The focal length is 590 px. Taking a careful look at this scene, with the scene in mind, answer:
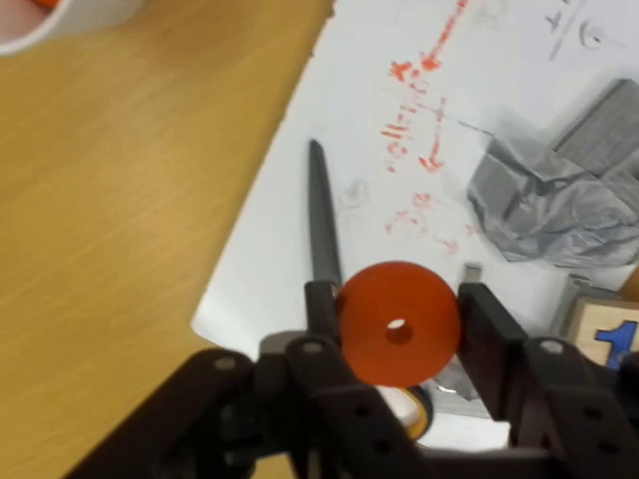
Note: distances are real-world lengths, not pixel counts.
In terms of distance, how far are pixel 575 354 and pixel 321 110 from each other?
0.687 feet

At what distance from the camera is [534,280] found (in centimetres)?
32.5

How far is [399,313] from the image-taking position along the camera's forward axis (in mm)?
161

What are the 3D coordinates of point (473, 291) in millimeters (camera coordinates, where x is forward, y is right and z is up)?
(160, 41, -14)

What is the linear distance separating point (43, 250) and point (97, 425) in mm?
124

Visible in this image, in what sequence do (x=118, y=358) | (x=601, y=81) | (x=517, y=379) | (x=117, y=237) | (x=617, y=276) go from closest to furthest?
1. (x=517, y=379)
2. (x=601, y=81)
3. (x=617, y=276)
4. (x=117, y=237)
5. (x=118, y=358)

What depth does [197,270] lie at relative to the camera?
347 millimetres

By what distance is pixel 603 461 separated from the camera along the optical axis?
8.7 centimetres

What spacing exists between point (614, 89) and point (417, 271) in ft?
0.618

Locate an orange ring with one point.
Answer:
[385,297]

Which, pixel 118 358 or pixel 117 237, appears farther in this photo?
pixel 118 358

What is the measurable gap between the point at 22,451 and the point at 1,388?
0.050 metres

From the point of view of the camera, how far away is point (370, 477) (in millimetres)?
82

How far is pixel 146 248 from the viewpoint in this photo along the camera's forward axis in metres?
0.346

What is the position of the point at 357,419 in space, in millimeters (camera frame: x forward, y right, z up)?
(95, 6, -29)

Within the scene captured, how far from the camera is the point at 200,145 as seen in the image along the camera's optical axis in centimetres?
32.5

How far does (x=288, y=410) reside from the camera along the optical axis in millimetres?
118

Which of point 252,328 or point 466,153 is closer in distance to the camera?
point 466,153
